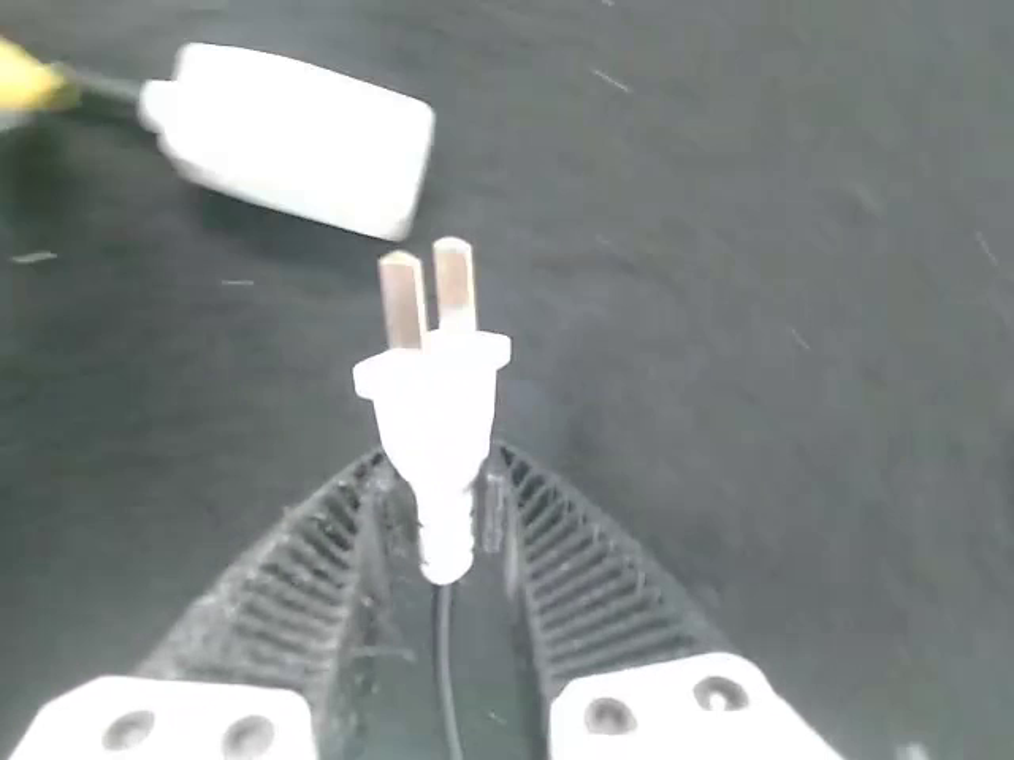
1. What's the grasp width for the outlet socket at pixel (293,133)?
3.3 cm
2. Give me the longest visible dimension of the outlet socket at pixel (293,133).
7.1 cm
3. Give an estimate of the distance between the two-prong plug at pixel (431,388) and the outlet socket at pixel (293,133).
8.0 cm
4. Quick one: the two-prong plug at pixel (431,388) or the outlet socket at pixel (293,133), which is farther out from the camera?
the outlet socket
